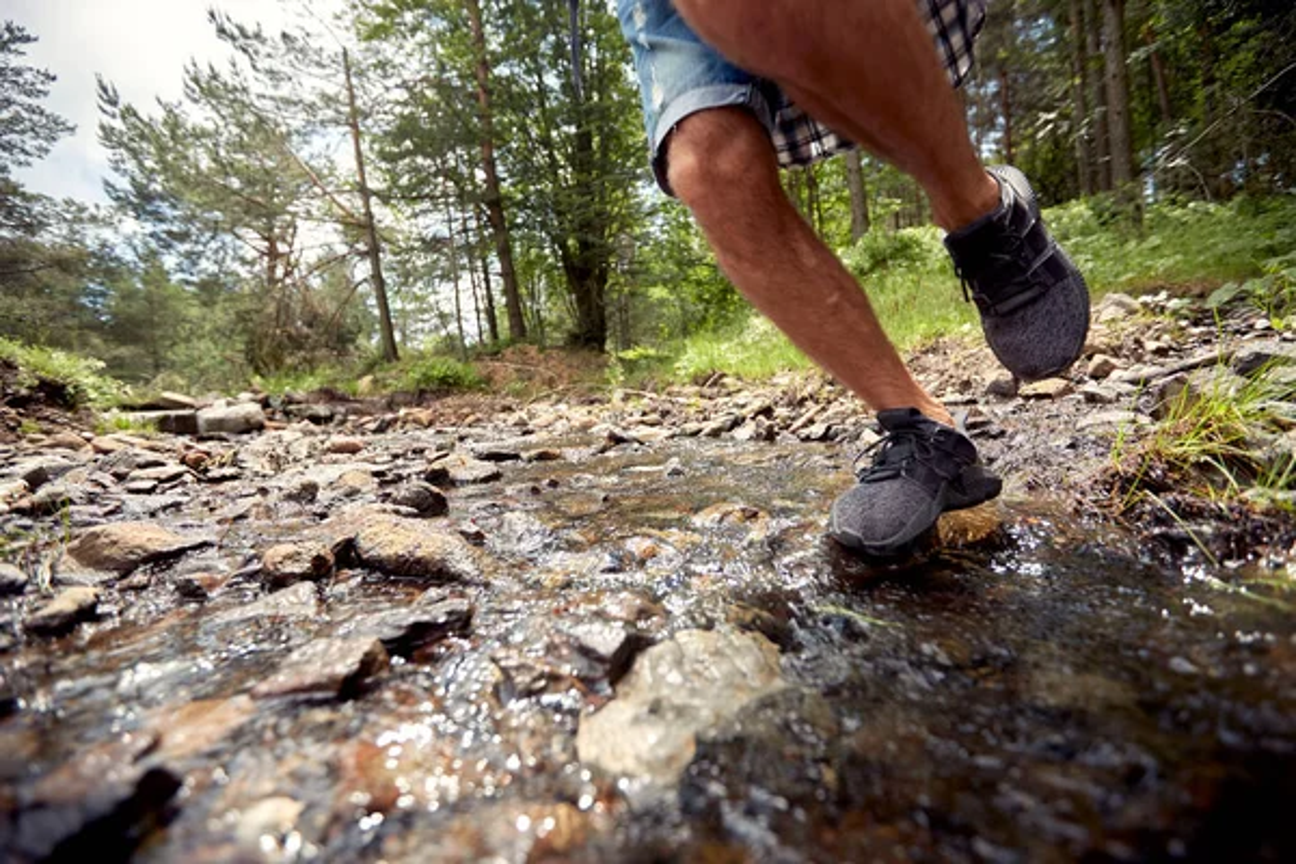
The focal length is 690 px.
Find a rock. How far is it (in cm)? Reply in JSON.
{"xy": [677, 703], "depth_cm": 50.4}
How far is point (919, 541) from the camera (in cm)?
73.6
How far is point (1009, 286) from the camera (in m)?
0.813
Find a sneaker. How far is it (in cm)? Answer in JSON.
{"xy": [1022, 284], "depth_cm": 80.8}
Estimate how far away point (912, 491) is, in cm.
72.5
